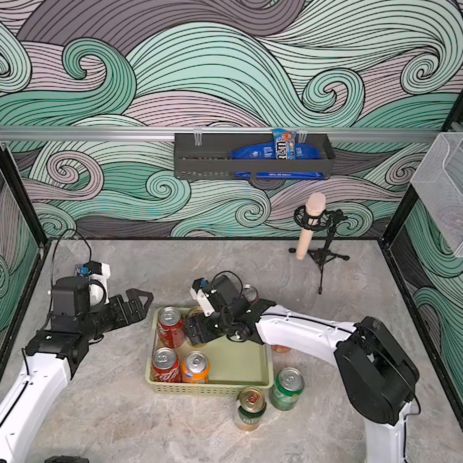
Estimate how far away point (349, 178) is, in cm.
110.4
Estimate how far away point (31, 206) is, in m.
1.163
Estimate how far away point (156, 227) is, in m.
1.234
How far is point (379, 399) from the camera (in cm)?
49.5
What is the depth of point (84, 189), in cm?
113.0
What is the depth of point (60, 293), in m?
0.609
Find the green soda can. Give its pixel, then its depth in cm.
(286, 393), 79.2 cm
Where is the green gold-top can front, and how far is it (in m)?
(252, 402), 0.772 m
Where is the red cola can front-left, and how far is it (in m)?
(166, 361), 0.830 m
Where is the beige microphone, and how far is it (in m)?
(316, 202), 0.917 m
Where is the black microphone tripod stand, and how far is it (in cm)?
(323, 226), 94.9 cm
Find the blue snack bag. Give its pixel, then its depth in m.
(305, 151), 0.939 m
